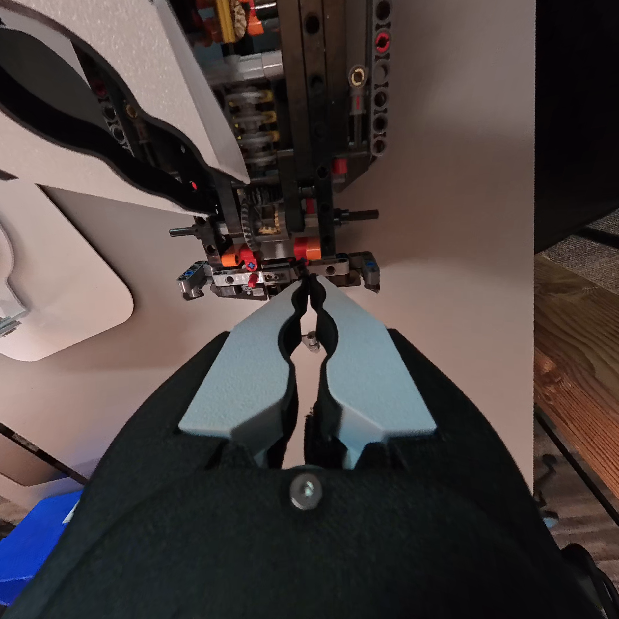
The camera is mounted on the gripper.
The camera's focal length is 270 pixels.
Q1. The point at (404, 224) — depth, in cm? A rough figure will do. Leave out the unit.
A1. 19

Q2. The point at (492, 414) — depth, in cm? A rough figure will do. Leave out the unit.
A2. 29

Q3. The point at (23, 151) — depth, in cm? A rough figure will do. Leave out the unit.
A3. 8

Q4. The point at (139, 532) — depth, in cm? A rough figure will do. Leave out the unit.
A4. 4

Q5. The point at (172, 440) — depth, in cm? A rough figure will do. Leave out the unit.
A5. 6

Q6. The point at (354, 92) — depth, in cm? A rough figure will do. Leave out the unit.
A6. 11

